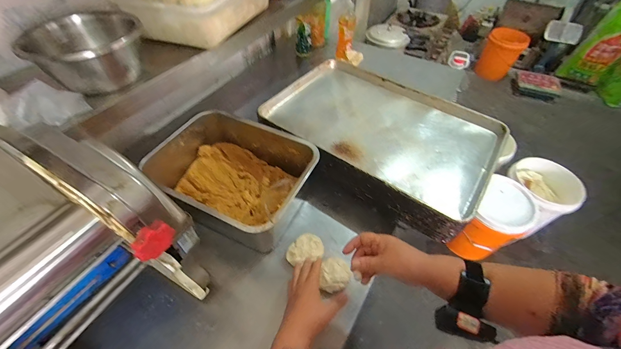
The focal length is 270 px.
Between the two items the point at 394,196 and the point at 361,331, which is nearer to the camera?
the point at 394,196

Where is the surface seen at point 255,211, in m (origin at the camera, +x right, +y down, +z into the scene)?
(-0.131, 0.087, 0.649)

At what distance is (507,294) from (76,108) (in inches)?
28.74

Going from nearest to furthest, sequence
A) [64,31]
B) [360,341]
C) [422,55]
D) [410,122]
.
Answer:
[64,31] < [410,122] < [360,341] < [422,55]

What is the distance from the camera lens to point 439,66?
1153 millimetres

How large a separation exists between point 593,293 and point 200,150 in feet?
2.541

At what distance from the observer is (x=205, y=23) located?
57.0cm

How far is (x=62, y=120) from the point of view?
0.460 m

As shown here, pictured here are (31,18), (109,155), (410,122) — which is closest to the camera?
(109,155)

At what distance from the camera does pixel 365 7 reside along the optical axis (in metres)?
1.990

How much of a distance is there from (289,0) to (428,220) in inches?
29.92

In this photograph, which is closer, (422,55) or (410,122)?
(410,122)

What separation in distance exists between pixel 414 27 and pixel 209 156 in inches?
91.27

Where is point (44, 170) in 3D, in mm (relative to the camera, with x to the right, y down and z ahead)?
(-301, -4, 311)

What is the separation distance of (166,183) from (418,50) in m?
1.866

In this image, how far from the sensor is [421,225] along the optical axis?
63.7 centimetres

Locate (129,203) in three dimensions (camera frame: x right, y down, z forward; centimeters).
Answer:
(-20.0, 3.2, 30.4)

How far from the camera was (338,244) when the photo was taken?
0.645 metres

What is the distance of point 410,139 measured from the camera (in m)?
0.753

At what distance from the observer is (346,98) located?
0.871 metres

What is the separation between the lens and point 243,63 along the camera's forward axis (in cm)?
113.7

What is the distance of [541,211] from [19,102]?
1.832 m

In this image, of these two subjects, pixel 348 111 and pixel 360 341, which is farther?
pixel 360 341
